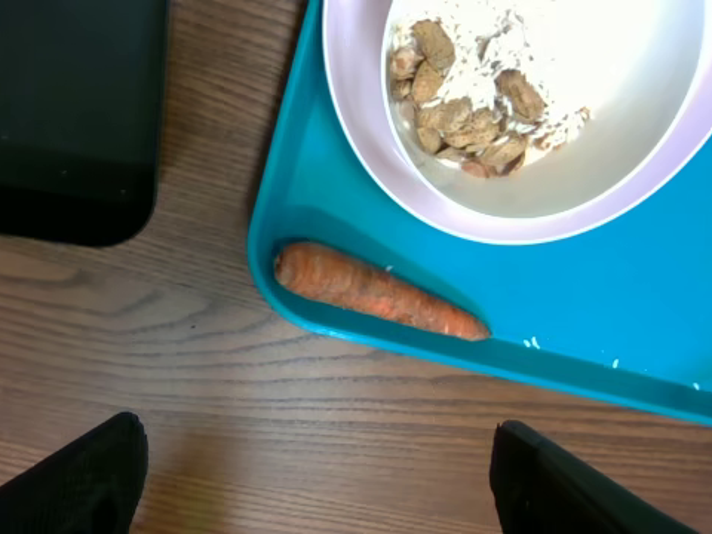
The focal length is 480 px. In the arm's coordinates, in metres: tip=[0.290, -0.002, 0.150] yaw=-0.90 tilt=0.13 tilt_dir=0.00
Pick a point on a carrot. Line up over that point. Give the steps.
Carrot: at (327, 276)
Where the gripper would land: (294, 227)
Gap right in the image ≈ 0.013 m
Gap up in the image ≈ -0.017 m
Image right, in the arm's axes = (cos(yaw), sin(yaw)) = (cos(-0.90), sin(-0.90)) = (0.622, -0.783)
Image up, in the arm's axes = (-sin(yaw), cos(yaw)) = (0.783, 0.622)
Move = gap right × image right + gap up × image up = 0.013 × (0.622, -0.783) + (-0.017) × (0.783, 0.622) = (-0.005, -0.021) m
Target = tip + move = (0.290, -0.002) + (-0.005, -0.021) = (0.285, -0.023) m
Length of the move = √((-0.005)² + (-0.021)²) = 0.022 m
Lined up already (within 0.02 m)? 0.022 ≥ 0.02, so no
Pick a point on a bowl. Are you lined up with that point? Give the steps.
Bowl: at (534, 208)
Where the gripper would land: (294, 227)
Gap right in the image ≈ 0.099 m
Gap up in the image ≈ 0.019 m
Image right, in the arm's axes = (cos(yaw), sin(yaw)) = (cos(-0.90), sin(-0.90)) = (0.622, -0.783)
Image up, in the arm's axes = (-sin(yaw), cos(yaw)) = (0.783, 0.622)
Move = gap right × image right + gap up × image up = 0.099 × (0.622, -0.783) + 0.019 × (0.783, 0.622) = (0.076, -0.066) m
Target = tip + move = (0.290, -0.002) + (0.076, -0.066) = (0.366, -0.068) m
Length of the move = √(0.076² + (-0.066)²) = 0.101 m
Lined up (within 0.02 m)? 0.101 ≥ 0.02, so no
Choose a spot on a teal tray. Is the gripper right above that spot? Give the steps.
Teal tray: at (637, 312)
Where the gripper would land: (294, 227)
Gap right in the image ≈ 0.196 m
Gap up in the image ≈ -0.054 m
Image right, in the arm's axes = (cos(yaw), sin(yaw)) = (cos(-0.90), sin(-0.90)) = (0.622, -0.783)
Image up, in the arm's axes = (-sin(yaw), cos(yaw)) = (0.783, 0.622)
Move = gap right × image right + gap up × image up = 0.196 × (0.622, -0.783) + (-0.054) × (0.783, 0.622) = (0.080, -0.187) m
Target = tip + move = (0.290, -0.002) + (0.080, -0.187) = (0.370, -0.189) m
Length of the move = √(0.080² + (-0.187)²) = 0.203 m
Lined up (within 0.02 m)? 0.203 ≥ 0.02, so no
